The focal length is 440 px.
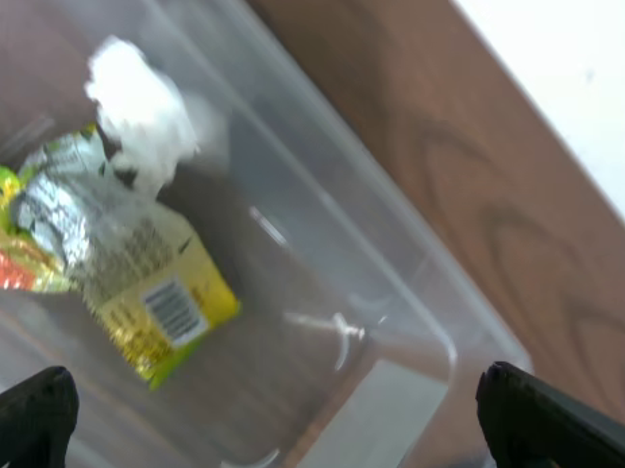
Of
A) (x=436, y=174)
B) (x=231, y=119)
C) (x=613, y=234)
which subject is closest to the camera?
(x=231, y=119)

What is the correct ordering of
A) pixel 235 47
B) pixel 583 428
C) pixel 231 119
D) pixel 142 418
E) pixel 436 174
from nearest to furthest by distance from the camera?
pixel 583 428 → pixel 235 47 → pixel 231 119 → pixel 142 418 → pixel 436 174

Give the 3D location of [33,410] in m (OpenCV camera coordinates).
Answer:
(-0.050, 0.032, 0.075)

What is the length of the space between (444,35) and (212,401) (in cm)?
28.2

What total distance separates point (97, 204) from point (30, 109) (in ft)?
0.205

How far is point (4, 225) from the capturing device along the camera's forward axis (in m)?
0.153

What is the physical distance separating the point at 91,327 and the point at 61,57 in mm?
126

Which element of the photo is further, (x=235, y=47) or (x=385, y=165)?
(x=385, y=165)

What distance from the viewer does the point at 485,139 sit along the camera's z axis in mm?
328

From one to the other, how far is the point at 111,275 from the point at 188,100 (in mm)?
82

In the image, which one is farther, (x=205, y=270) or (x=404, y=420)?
(x=404, y=420)

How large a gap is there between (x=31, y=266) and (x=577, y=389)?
0.393 meters

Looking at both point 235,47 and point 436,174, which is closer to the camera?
point 235,47

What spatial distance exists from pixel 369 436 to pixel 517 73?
278 millimetres

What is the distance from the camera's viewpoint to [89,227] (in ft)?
0.547

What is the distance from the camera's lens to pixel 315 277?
250mm

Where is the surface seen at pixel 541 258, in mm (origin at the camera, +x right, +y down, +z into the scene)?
(176, 19, 351)

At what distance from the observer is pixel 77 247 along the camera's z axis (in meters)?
0.166

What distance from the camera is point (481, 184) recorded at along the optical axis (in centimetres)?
32.4

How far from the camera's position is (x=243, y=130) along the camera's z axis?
18.2cm

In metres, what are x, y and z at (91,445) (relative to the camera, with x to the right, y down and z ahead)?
(-0.102, 0.098, 0.194)

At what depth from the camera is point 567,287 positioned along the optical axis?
1.195ft

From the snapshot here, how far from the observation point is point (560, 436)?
0.073m
